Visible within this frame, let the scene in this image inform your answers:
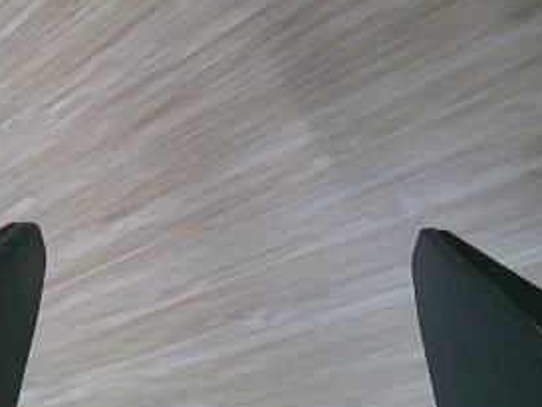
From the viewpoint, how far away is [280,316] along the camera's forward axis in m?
0.248

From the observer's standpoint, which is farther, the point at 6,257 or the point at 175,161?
the point at 175,161

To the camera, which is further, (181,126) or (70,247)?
(70,247)

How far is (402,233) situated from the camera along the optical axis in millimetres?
217

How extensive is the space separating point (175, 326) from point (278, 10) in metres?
0.119

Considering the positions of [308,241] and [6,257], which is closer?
[6,257]

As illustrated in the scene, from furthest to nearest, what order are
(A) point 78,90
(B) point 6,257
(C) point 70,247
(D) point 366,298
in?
(C) point 70,247, (A) point 78,90, (D) point 366,298, (B) point 6,257

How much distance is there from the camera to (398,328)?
229 mm

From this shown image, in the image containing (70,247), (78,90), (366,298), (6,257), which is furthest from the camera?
(70,247)

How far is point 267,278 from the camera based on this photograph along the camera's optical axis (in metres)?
0.245

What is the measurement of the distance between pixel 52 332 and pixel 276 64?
15.4cm

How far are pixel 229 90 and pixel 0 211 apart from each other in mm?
120

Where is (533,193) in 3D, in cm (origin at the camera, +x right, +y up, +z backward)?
(6.5, 0.3, -19.6)

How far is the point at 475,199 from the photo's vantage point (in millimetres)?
203

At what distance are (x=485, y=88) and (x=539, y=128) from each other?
0.052ft

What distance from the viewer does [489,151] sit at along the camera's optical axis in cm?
19.7

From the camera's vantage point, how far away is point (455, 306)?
124 millimetres

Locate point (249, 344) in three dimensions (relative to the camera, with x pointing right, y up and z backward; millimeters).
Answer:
(-7, -46, -258)

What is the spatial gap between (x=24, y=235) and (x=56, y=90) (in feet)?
0.439

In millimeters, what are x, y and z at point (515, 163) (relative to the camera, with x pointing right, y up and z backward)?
(60, 10, -195)

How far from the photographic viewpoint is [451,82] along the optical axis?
19.5cm

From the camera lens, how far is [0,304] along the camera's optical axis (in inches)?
4.89

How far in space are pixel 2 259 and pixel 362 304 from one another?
0.130 metres
